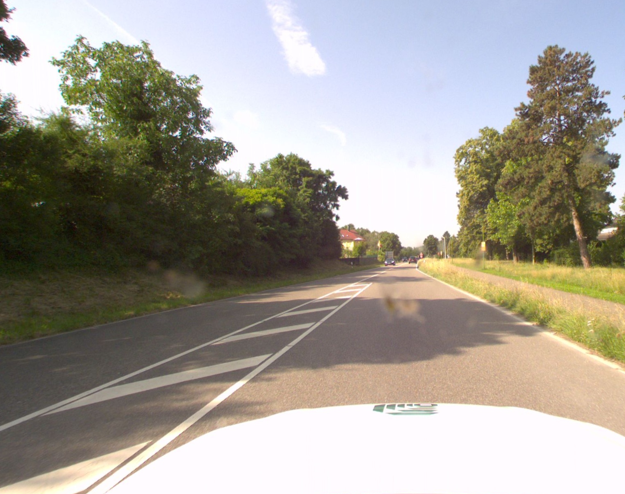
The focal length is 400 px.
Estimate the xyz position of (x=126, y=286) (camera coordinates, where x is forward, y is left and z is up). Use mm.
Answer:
(18246, 7248, -1618)

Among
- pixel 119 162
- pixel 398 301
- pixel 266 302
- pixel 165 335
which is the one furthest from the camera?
pixel 119 162

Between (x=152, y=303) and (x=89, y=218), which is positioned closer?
(x=152, y=303)

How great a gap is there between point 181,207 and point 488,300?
16976 millimetres

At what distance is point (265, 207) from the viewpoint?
30869mm

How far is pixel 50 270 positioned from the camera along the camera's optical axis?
1716cm

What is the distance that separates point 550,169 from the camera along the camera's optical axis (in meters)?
27.8

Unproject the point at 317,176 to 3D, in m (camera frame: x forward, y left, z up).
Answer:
(47.33, -1.05, 8.06)

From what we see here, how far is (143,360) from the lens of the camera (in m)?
6.87

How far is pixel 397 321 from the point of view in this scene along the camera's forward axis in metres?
9.01

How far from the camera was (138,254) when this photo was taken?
21336 mm

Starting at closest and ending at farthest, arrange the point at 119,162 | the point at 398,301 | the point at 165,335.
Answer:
the point at 165,335 < the point at 398,301 < the point at 119,162

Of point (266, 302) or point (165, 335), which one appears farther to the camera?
point (266, 302)

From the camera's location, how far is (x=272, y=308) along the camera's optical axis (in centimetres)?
1292

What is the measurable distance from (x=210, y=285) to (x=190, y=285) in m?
1.37

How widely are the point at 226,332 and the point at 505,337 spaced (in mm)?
5778

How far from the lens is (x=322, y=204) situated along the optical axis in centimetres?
4825

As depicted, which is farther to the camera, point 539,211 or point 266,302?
point 539,211

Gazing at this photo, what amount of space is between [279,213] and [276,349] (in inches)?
998

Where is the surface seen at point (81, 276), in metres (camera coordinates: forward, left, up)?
(17.67, 8.55, -1.15)

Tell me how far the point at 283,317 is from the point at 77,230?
12896mm

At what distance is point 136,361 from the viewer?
22.8 ft

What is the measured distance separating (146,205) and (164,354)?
54.2 ft
